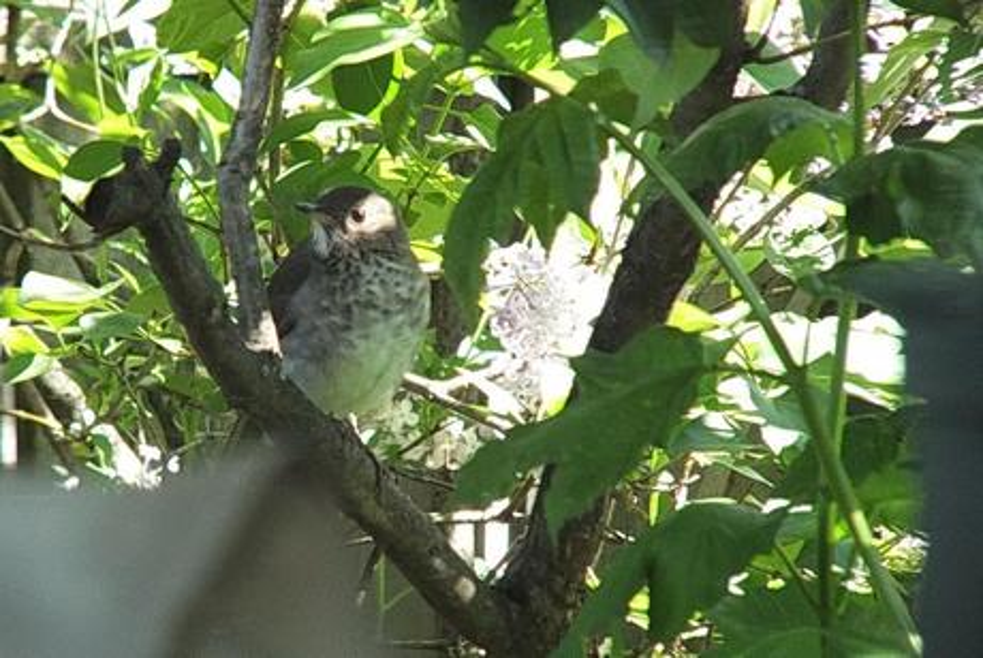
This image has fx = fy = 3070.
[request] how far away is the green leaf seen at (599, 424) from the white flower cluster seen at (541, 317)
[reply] roughly 0.39 m
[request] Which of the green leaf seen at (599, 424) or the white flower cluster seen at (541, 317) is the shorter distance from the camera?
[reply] It looks like the green leaf is nearer.
